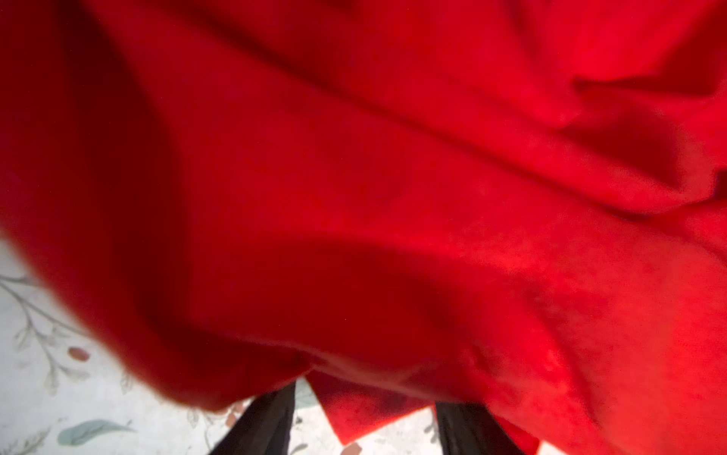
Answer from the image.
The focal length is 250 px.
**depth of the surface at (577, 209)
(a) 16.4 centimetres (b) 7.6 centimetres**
(b) 7.6 centimetres

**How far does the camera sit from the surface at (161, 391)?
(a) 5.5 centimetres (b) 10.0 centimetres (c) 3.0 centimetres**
(b) 10.0 centimetres

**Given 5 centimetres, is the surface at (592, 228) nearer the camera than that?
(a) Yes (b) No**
(b) No

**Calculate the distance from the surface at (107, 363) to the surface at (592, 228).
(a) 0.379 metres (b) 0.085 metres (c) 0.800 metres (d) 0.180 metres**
(d) 0.180 metres

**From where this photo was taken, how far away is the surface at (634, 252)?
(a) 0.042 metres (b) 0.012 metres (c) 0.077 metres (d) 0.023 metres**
(c) 0.077 metres

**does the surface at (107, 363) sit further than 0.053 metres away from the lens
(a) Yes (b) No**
(a) Yes

